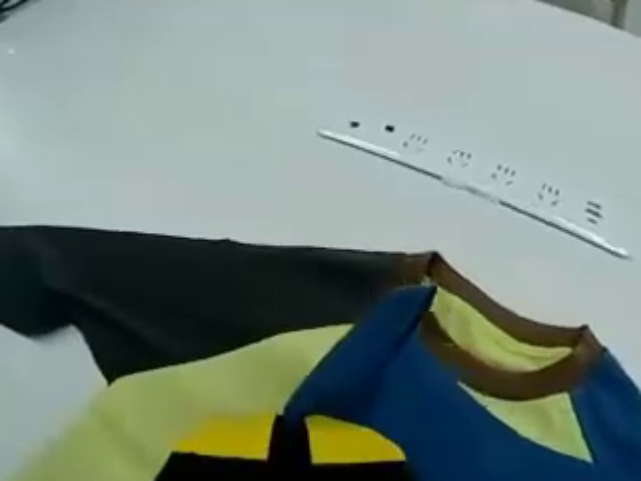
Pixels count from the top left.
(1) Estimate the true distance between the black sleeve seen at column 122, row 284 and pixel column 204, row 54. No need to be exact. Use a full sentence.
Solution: The distance from the black sleeve seen at column 122, row 284 to pixel column 204, row 54 is 0.39 metres.
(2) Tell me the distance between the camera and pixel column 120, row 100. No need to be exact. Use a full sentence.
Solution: The z-distance from the camera to pixel column 120, row 100 is 0.48 metres.
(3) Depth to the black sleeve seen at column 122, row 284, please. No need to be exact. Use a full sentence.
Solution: The camera sees the black sleeve seen at column 122, row 284 at a depth of 0.28 metres.
